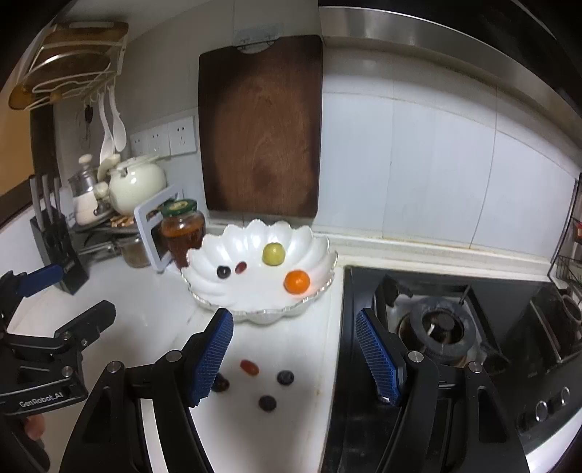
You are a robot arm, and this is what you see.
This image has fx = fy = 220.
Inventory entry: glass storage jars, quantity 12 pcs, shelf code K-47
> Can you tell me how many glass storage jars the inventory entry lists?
The entry lists 12 pcs of glass storage jars.
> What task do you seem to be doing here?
I seem to be picking up small fruits from the counter and putting them in the bowl.
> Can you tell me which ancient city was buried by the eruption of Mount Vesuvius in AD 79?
Pompeii was buried by that eruption, along with nearby towns such as Herculaneum.
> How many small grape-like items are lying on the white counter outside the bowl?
Four of them.
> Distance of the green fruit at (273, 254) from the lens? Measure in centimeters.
45.4 cm
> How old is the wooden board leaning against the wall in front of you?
I can't tell its age.
